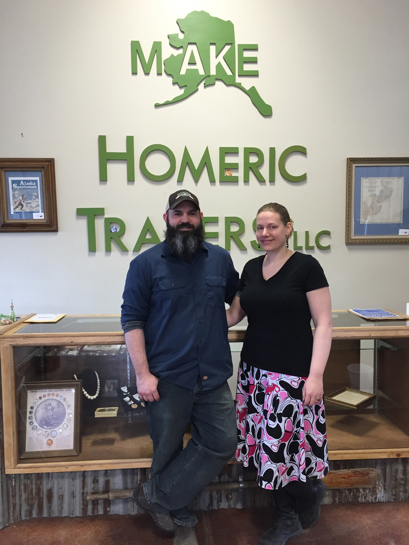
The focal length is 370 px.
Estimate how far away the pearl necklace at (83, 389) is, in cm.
192.8
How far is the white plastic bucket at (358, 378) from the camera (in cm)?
200.2
